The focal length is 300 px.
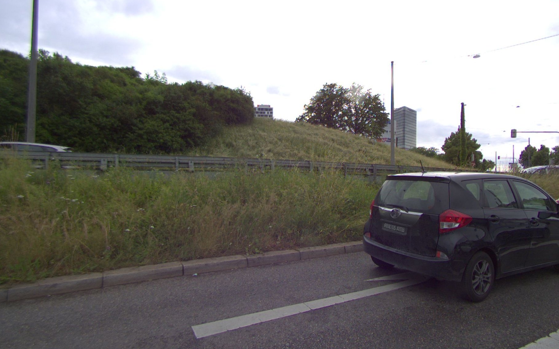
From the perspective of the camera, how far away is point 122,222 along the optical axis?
511 cm

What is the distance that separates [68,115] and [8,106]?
289 centimetres

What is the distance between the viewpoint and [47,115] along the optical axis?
18867 millimetres

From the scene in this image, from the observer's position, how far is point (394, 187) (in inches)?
177

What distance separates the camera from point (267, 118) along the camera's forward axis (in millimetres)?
39051

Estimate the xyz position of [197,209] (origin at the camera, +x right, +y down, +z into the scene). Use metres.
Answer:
(-1.60, 0.65, 5.94)

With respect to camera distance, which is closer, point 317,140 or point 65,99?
point 65,99

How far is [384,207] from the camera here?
4.23m

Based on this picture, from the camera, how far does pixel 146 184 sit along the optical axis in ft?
21.3

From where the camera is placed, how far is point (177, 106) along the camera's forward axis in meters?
24.3

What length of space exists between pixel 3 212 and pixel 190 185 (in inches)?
116

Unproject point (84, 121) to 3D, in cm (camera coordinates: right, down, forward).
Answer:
(-1211, -315, 1915)

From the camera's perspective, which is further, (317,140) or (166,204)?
(317,140)

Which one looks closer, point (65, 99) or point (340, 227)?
point (340, 227)

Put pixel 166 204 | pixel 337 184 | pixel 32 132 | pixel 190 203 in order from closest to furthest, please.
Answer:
pixel 166 204
pixel 190 203
pixel 337 184
pixel 32 132

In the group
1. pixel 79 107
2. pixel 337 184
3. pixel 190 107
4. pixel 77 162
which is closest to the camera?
pixel 77 162

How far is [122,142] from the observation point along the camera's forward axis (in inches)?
859

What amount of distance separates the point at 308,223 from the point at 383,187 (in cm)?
231

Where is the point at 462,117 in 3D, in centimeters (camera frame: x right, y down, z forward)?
(2810, -848, 4576)

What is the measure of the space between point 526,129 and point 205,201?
4250 cm

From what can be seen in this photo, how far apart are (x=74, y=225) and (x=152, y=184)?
186 centimetres

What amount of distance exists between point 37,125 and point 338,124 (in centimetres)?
4533

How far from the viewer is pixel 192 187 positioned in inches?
253
